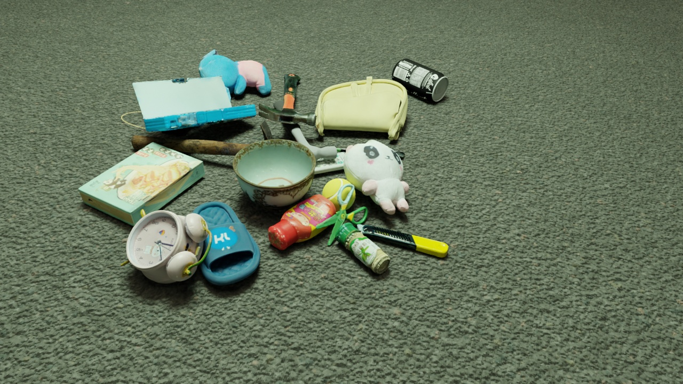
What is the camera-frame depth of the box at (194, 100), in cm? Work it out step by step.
Opposite edges: (142, 114), (255, 105)
Actual size parallel to the image plane: about 25.7 cm
Apparent size = sqrt((255 - 142)^2 + (114 - 105)^2) = 113 px
Focal length: about 490 px
Depth = focal length * actual size / apparent size = 490 * 25.7 / 113 = 111.4 cm
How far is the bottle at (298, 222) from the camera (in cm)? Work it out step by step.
Opposite edges: (270, 243), (332, 203)
Actual size parallel to the image plane: about 13.7 cm
Apparent size = sqrt((332 - 270)^2 + (243 - 203)^2) = 74 px
Depth = focal length * actual size / apparent size = 490 * 13.7 / 74 = 90.7 cm
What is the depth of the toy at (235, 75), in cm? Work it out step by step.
Opposite edges: (198, 65), (271, 86)
Actual size parallel to the image plane: about 20.2 cm
Apparent size = sqrt((271 - 198)^2 + (86 - 65)^2) = 76 px
Depth = focal length * actual size / apparent size = 490 * 20.2 / 76 = 130.2 cm
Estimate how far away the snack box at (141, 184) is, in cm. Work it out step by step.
Opposite edges: (100, 211), (189, 156)
Actual size parallel to the image plane: about 21.0 cm
Apparent size = sqrt((189 - 100)^2 + (211 - 156)^2) = 105 px
Depth = focal length * actual size / apparent size = 490 * 21.0 / 105 = 98.0 cm
